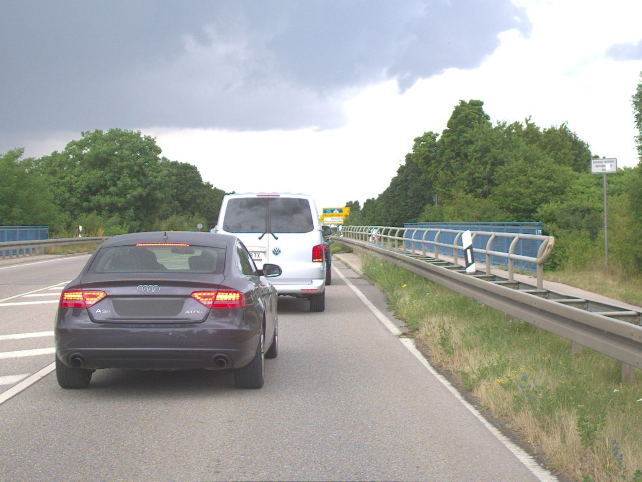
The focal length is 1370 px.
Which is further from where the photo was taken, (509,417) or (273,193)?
(273,193)

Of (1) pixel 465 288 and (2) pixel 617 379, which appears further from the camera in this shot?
(1) pixel 465 288

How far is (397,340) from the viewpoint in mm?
17133

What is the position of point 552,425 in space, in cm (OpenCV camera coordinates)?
(156, 124, 932)

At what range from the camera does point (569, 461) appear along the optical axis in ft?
27.0

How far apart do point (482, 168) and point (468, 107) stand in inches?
195

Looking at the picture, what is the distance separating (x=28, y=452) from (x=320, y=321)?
11.6 meters

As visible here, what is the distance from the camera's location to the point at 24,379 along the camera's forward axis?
12.9 meters

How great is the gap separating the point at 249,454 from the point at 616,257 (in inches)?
1033

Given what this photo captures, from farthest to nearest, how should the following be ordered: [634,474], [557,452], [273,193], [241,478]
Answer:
[273,193]
[557,452]
[241,478]
[634,474]

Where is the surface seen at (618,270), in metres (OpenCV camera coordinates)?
(6.53, 0.64, 30.27)

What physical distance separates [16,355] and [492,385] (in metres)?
5.98

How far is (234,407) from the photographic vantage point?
11018 mm

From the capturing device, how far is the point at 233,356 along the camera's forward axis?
11354 millimetres

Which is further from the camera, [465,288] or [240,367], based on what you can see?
[465,288]

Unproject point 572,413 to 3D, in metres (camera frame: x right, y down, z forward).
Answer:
(1.70, 1.16, 9.33)

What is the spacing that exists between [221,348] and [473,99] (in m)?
60.3

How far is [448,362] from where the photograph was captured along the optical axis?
14.3 metres

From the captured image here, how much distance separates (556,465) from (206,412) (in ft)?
11.0

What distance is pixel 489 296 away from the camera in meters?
17.2

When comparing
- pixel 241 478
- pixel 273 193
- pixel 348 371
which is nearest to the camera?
pixel 241 478

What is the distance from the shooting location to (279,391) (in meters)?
12.2

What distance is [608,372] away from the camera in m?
11.3
